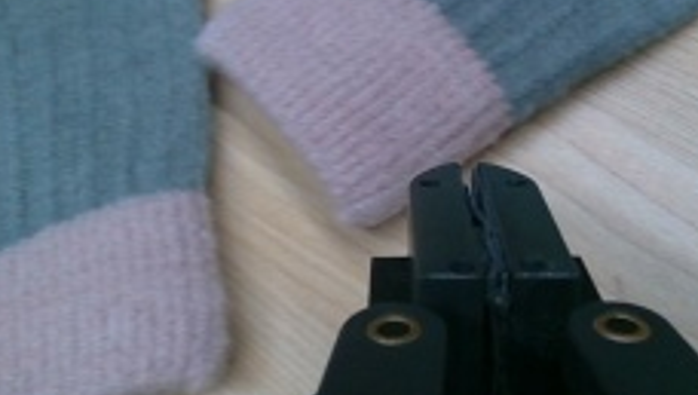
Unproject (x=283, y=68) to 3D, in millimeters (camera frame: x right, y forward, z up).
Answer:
(-17, 180, 35)

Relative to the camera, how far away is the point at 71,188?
0.624ft

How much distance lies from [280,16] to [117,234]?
7.3 centimetres

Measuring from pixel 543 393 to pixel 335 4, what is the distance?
0.449ft

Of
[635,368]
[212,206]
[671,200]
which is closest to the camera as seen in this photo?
[635,368]

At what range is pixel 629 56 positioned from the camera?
17.5cm

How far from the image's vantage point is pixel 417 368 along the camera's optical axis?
6.3cm

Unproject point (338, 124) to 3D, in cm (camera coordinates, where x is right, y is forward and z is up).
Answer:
(-0.2, 17.3, 1.9)

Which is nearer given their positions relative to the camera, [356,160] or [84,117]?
[356,160]

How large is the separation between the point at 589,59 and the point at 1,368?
0.551 feet

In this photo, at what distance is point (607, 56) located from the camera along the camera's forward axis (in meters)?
0.168

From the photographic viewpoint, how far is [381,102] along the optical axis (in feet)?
0.565

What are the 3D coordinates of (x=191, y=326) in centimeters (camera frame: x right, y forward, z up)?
(-3.8, 16.7, -3.1)

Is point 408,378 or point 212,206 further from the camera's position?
point 212,206

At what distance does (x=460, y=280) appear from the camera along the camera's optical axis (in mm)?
74

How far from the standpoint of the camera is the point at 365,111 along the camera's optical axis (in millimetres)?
172

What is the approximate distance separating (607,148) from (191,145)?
11.2 cm

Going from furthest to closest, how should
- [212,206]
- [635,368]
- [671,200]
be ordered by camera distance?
1. [212,206]
2. [671,200]
3. [635,368]

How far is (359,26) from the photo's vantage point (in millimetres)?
180

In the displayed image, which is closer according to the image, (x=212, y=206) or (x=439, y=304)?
(x=439, y=304)

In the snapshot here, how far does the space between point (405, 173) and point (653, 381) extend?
113 mm

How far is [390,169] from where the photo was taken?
16.9 centimetres
